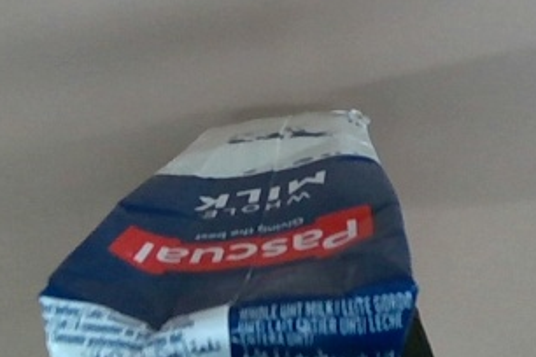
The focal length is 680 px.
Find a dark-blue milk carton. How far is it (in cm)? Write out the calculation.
Location: (228, 319)
Endpoints: (48, 339), (414, 285)
Apparent size = √((414 - 48)² + (339 - 285)²) = 370 px
Actual size ≈ 5.7 cm
Distance from the camera = focal length × actual size / apparent size = 680 × 5.7 / 370 = 10.5 cm
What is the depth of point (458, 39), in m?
0.347
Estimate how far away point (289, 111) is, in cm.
36.7
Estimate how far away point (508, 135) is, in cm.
36.1
